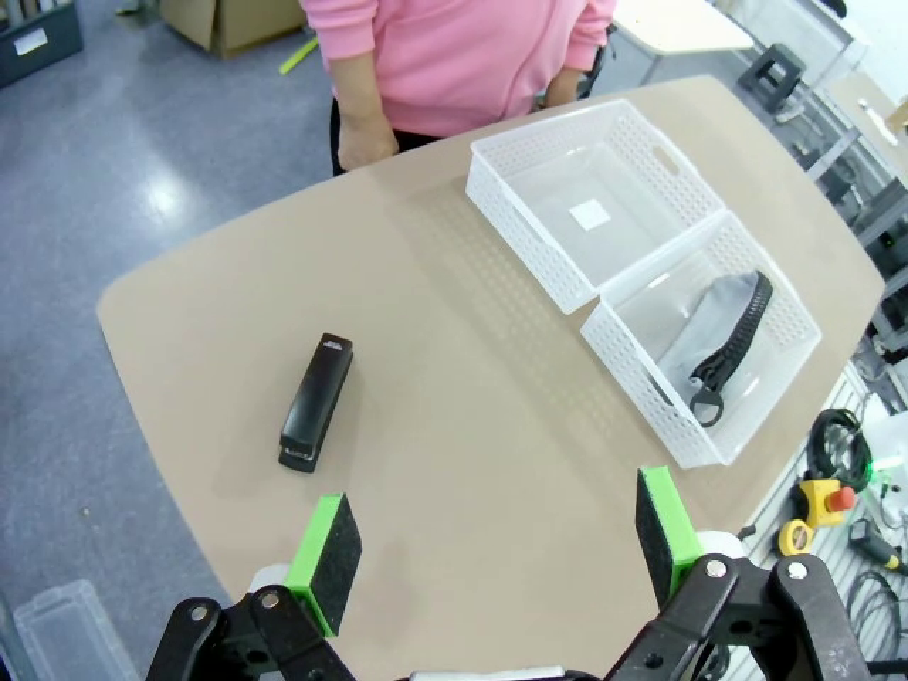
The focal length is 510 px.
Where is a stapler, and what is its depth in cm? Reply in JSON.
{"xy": [314, 403], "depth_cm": 40.1}
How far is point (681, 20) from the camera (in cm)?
104.7
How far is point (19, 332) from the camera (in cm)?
119.4
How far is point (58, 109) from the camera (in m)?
1.566
